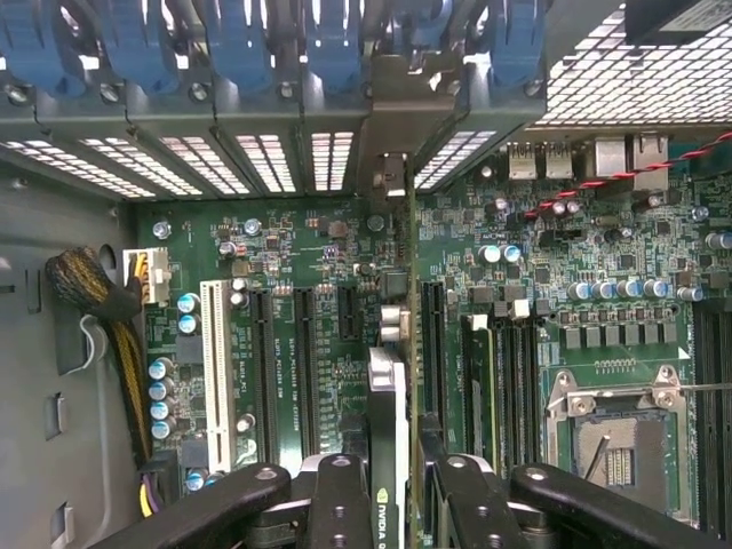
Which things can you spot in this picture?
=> motherboard, expansion card, slots, capacitors, cables, CPU socket, metal case, black gripper fingers
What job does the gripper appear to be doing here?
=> installing or removing a graphics card
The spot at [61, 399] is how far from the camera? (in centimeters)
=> 15.8
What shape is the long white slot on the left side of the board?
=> a narrow rectangle
